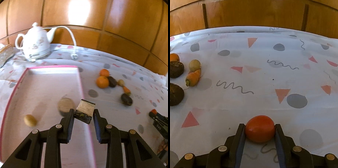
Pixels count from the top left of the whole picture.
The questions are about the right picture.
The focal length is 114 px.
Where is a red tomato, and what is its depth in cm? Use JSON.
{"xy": [260, 128], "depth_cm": 10.6}
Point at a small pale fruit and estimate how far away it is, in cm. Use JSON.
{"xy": [194, 65], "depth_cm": 19.5}
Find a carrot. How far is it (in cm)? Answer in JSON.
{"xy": [194, 77], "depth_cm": 16.8}
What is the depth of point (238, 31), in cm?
36.9
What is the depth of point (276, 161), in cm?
10.0
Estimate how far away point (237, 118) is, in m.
0.14
